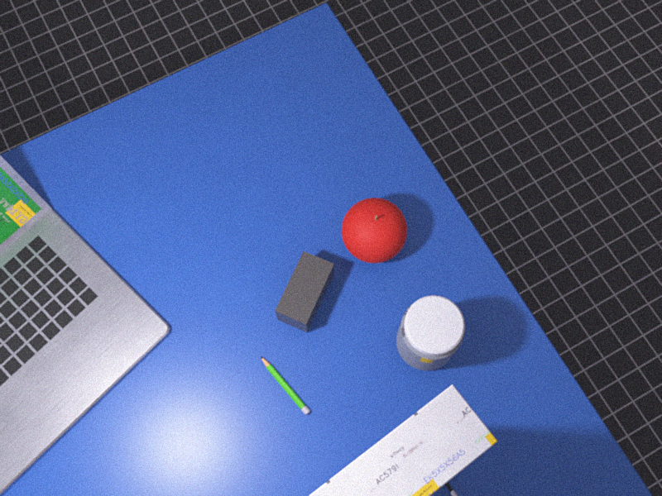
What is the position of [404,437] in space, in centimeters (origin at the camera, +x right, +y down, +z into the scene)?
(5.6, 14.4, 57.5)

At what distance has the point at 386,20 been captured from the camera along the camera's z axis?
185.7 centimetres

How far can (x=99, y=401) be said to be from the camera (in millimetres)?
863

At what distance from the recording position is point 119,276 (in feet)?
2.965

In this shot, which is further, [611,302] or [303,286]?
[611,302]

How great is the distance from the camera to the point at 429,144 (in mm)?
1746

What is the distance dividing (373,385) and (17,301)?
429mm

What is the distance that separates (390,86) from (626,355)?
0.803 metres

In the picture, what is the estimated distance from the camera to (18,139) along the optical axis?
1.756 m

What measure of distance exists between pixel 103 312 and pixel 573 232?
3.701ft

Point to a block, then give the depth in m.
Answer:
(304, 292), 0.861 m

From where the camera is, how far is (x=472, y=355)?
0.881 m

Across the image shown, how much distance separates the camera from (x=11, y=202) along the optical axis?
890mm

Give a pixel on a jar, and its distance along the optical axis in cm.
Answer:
(430, 332), 79.3 cm

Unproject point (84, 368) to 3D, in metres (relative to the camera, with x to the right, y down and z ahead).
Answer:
(-0.282, 0.138, 0.866)

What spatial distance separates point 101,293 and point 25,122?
40.96 inches

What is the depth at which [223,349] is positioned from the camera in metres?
0.885

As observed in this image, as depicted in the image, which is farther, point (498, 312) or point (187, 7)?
point (187, 7)
